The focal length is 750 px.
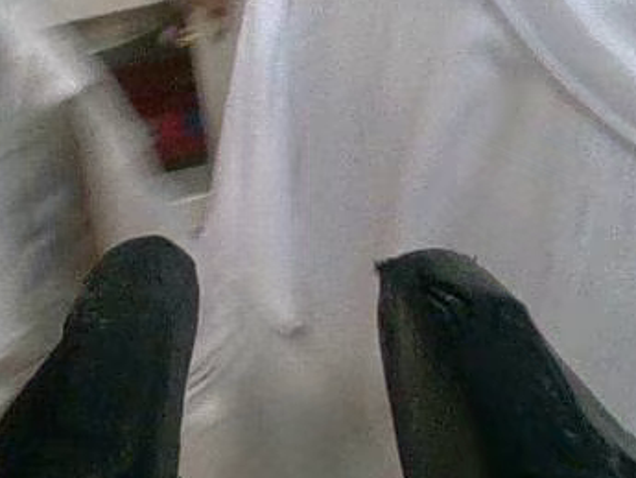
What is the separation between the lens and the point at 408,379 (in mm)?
87

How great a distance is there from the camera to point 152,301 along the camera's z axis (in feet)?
0.266

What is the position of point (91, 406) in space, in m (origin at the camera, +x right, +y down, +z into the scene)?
(-0.020, 0.015, 0.065)

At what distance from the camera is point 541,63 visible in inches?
12.07

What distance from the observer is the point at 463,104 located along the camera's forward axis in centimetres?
32.9

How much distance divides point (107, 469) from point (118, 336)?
17 millimetres

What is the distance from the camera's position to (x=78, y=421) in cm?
6.3

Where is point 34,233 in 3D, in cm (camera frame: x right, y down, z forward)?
(-9.6, -0.2, 24.4)

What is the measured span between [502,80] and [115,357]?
0.275 m

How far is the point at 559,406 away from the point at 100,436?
40 mm

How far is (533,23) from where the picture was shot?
0.305 metres

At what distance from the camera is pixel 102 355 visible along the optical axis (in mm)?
70

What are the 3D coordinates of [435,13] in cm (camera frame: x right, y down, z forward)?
(4.9, -9.5, 32.5)

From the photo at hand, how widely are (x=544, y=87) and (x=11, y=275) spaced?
21.6cm

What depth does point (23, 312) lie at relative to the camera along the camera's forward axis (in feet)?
0.843

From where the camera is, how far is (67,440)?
62 millimetres
